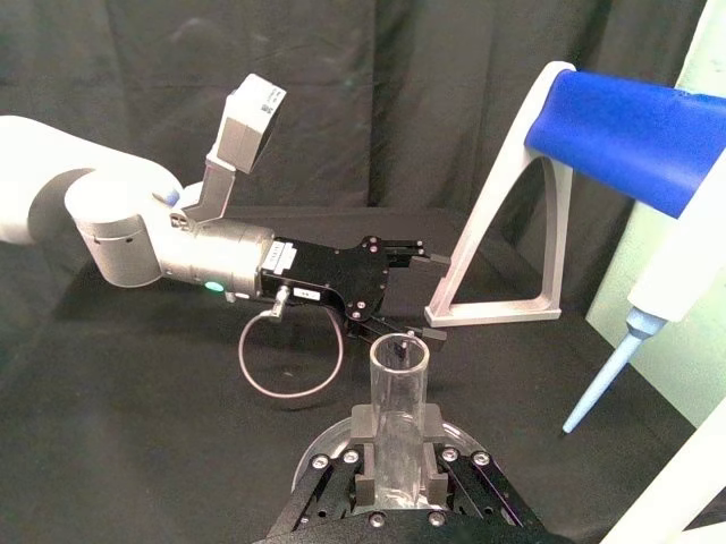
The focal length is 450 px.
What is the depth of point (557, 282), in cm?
51.3
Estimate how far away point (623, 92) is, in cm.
31.9
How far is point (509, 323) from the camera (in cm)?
51.9
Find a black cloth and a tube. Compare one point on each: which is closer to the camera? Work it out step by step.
Black cloth: at (140, 439), depth ≈ 34.1 cm
Tube: at (399, 356), depth ≈ 13.9 cm
Comparison: 13.9 < 34.1
Closer: tube
